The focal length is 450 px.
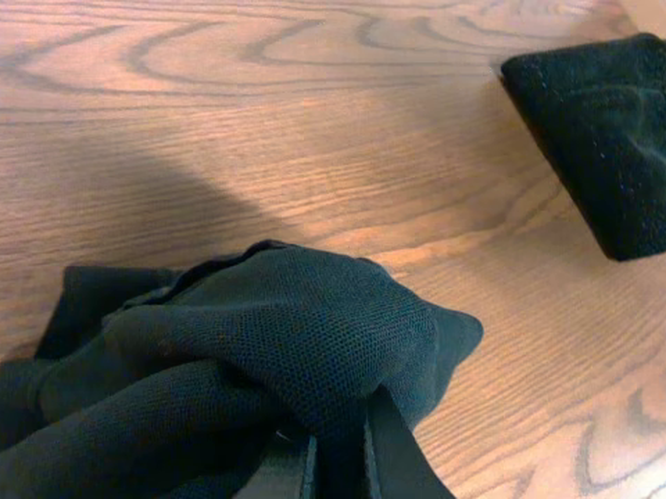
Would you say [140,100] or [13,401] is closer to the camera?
[13,401]

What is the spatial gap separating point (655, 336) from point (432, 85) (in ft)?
1.165

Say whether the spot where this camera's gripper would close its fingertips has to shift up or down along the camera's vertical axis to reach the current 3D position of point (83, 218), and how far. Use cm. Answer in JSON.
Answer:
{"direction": "up", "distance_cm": 5.5}

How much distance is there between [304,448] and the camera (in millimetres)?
68

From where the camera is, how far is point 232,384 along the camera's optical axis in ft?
0.303

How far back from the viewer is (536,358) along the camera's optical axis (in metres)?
0.401

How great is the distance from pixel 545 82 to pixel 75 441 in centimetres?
55.5

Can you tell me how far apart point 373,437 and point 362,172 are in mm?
359

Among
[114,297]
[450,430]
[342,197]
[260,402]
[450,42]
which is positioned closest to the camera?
[260,402]

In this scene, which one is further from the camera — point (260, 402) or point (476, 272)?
point (476, 272)

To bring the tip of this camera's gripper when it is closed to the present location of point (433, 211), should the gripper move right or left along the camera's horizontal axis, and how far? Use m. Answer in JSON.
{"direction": "right", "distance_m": 0.096}

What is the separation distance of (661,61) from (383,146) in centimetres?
37.0

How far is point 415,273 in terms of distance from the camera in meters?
0.391

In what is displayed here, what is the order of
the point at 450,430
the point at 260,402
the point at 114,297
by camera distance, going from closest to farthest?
1. the point at 260,402
2. the point at 114,297
3. the point at 450,430

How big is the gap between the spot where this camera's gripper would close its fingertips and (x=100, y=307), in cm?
23.5

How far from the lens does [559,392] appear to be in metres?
0.395

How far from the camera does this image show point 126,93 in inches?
14.18

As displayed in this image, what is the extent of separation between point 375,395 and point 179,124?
33.7cm

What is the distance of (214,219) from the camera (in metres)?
0.344

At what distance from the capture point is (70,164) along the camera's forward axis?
0.321 meters

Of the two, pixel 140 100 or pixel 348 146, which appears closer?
pixel 140 100

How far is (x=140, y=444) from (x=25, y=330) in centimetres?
22.6

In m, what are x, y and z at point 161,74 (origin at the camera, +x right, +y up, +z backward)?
(-0.145, 0.149, -0.379)

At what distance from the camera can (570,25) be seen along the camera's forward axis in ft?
2.191

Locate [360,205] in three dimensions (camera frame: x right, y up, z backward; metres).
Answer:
(0.024, 0.038, -0.398)

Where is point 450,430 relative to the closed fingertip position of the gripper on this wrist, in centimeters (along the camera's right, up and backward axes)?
(9.1, -10.5, -24.9)

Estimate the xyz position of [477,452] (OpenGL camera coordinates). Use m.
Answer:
(0.111, -0.156, -0.345)
